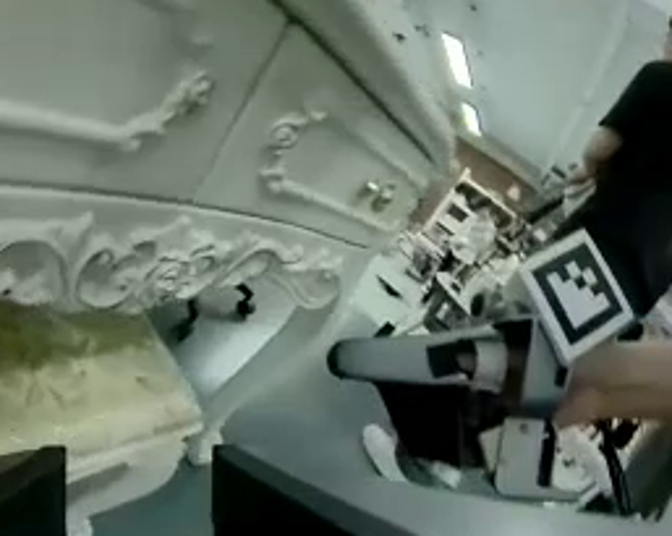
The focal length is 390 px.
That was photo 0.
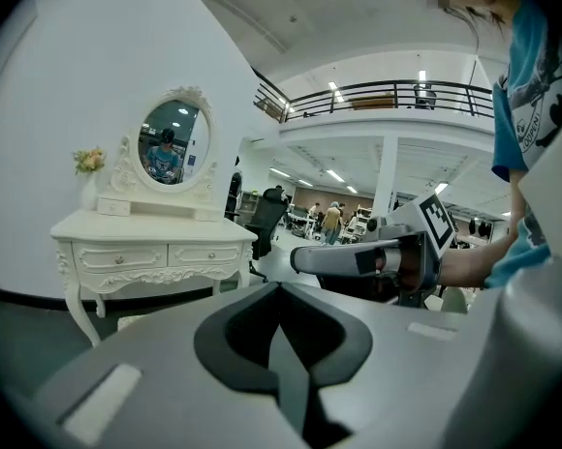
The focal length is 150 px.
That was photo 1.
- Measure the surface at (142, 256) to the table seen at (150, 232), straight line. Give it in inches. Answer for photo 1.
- 4.1 inches
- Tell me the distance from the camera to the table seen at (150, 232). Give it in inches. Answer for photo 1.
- 19.1 inches
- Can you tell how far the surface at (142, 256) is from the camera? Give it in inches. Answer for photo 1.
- 17.7 inches
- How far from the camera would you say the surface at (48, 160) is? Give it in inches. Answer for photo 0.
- 4.5 inches
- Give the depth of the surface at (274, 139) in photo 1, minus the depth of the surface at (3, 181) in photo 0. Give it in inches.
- 120.1 inches
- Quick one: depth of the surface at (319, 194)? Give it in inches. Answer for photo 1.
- 211.0 inches
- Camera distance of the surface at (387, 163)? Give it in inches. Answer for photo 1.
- 67.1 inches
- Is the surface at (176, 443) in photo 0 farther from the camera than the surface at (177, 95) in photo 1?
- no
